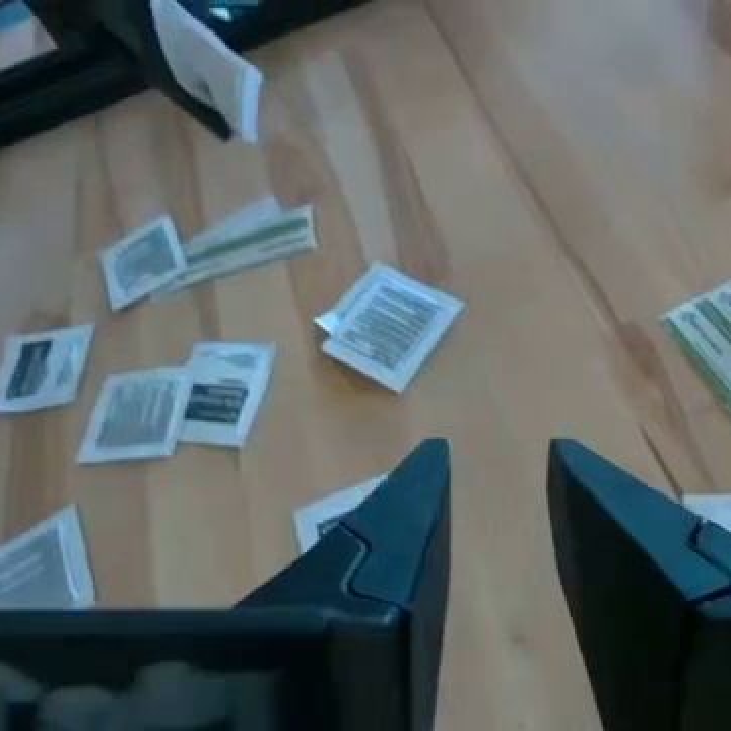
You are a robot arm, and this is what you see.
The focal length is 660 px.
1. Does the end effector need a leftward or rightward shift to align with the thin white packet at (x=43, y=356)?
Left
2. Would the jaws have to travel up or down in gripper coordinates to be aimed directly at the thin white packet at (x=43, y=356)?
Down
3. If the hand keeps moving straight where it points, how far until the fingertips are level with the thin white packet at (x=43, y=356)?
9.9 inches
